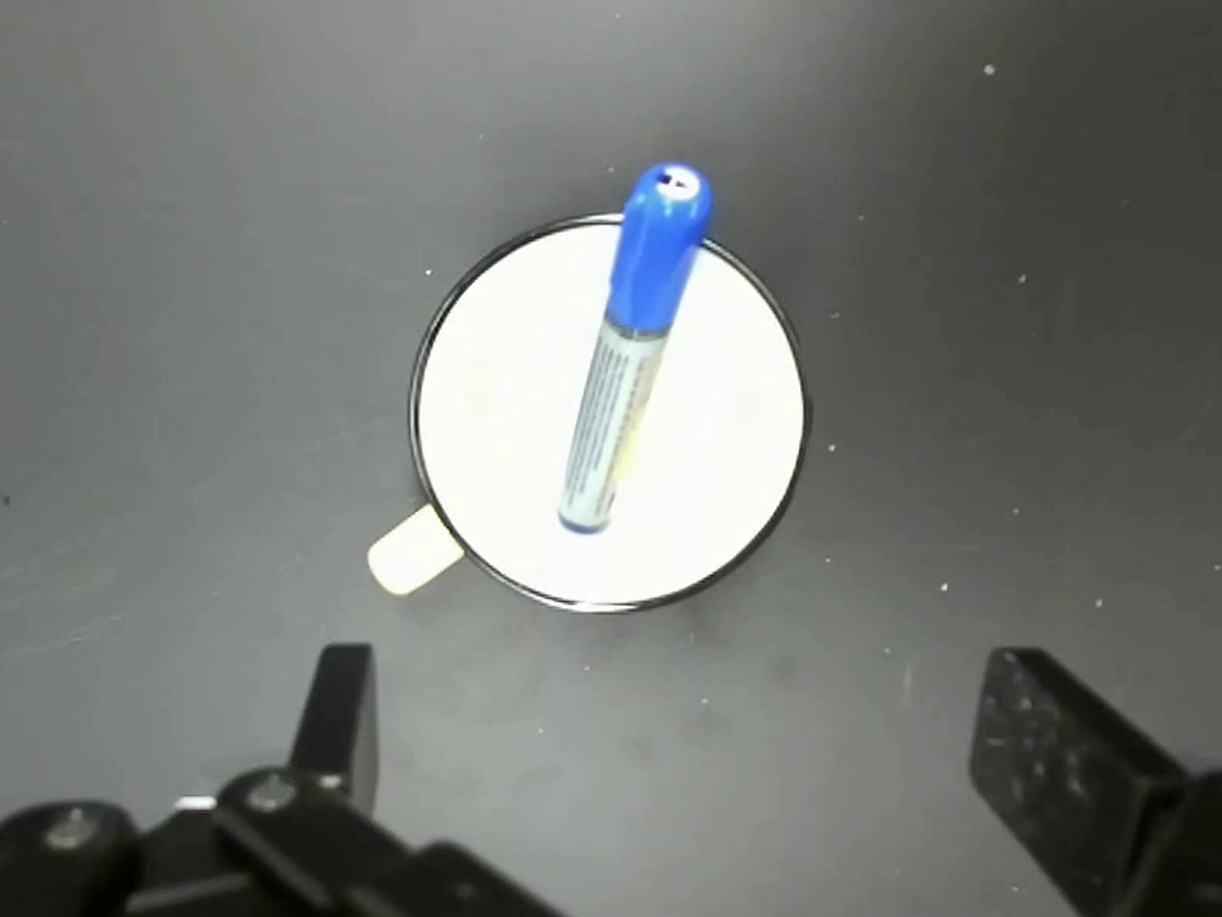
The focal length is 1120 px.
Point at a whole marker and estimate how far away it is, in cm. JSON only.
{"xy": [668, 211], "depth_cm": 23.5}
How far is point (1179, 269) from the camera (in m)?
0.32
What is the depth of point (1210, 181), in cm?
31.8
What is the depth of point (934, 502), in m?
0.34
